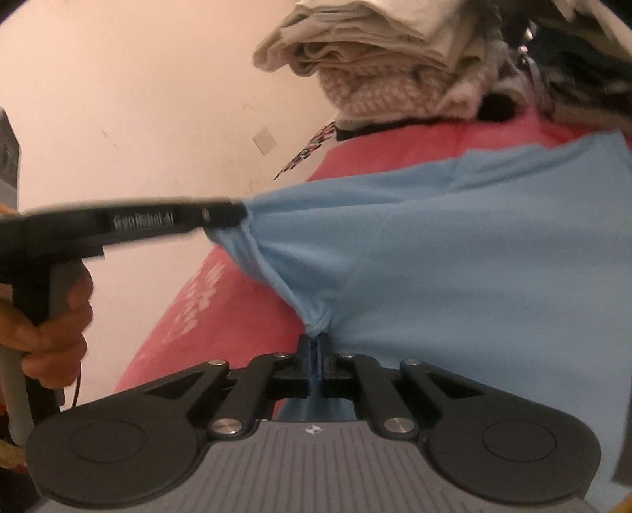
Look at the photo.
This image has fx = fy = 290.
As the crow flies, the blue shirt near (454,253) to the spot at pixel (169,252) is 94.8 centimetres.
Measured from the camera, the spot at pixel (309,124) is 120.5 centimetres away.
The distance from the spot at pixel (309,124) to the spot at pixel (479,51) is 115.0 centimetres.
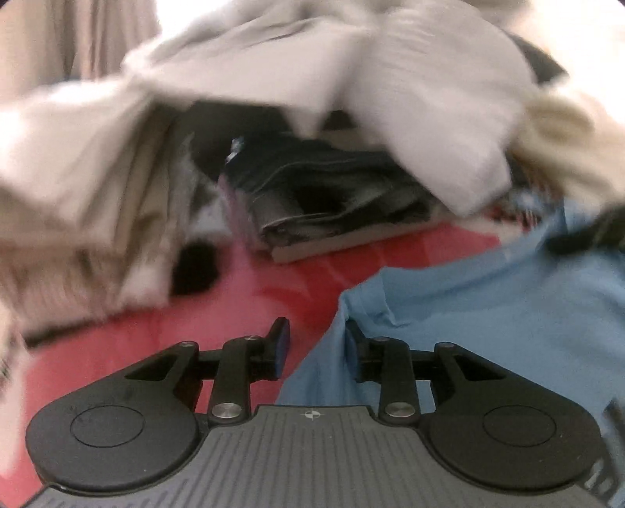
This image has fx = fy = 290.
As the crow flies, the spot at pixel (340,72) to the spot at pixel (455,330) is 14.0 centimetres.
Measured from the camera, the spot at pixel (323,227) is 17.2 centimetres away.
The distance from the spot at pixel (499,120) to the red cover near (117,344) is 24.7 centimetres.
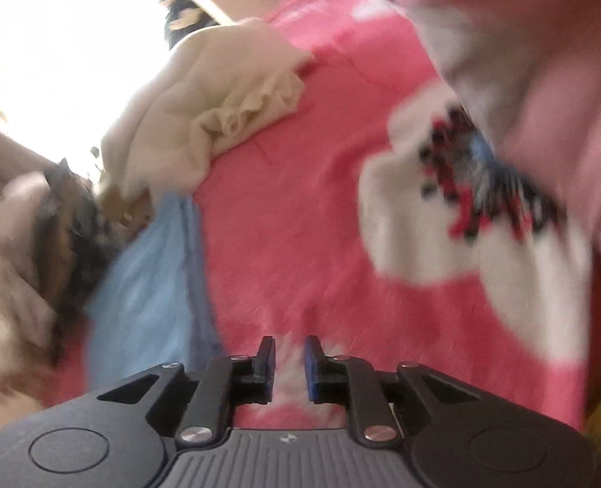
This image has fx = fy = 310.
As the crow flies, the spot at pixel (155,27) to the spot at pixel (173,67) is 188.0 centimetres.
Measured from the camera, the spot at pixel (145,344) is 23.5 centimetres away.
The distance from the spot at pixel (353,125) to the spot at pixel (212,192) is 16.1 centimetres.
